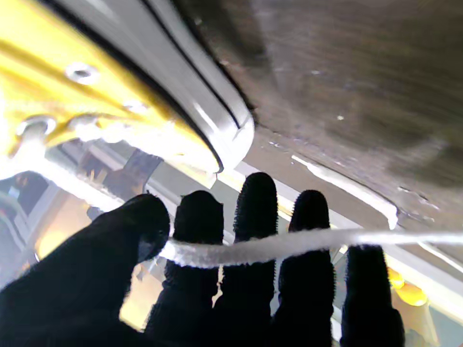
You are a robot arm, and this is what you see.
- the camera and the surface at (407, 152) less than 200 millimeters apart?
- yes
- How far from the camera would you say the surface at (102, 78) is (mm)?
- 79 millimeters
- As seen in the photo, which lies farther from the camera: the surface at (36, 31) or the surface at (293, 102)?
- the surface at (293, 102)
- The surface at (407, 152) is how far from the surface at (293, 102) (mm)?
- 50 millimeters
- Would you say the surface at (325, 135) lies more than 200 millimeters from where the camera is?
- no
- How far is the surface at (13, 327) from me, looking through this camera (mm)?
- 45 millimeters
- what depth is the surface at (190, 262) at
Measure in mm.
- 96 millimeters
